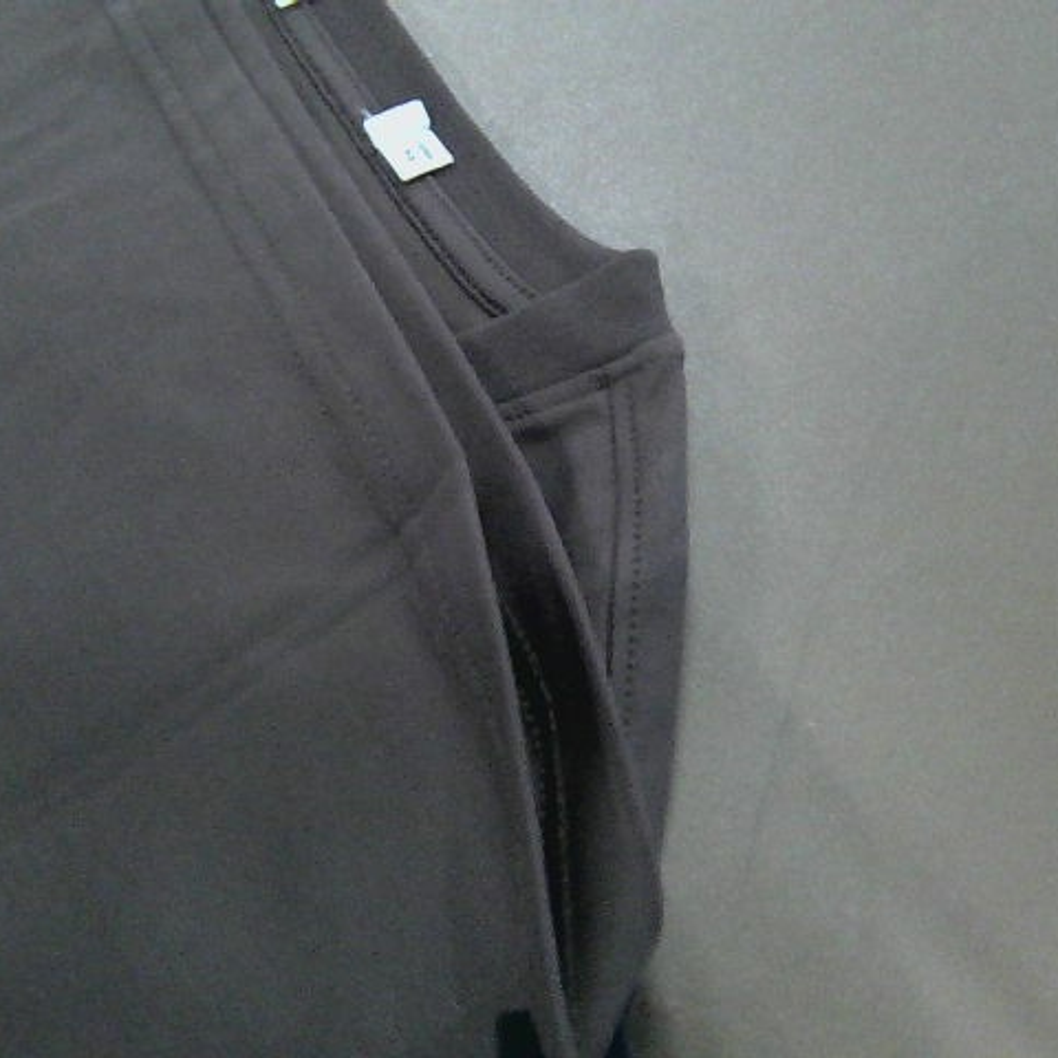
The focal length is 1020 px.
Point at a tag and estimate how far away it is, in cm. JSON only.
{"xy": [408, 144], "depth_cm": 21.6}
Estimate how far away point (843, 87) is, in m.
0.214
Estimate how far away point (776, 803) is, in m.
0.166
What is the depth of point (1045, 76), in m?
0.210
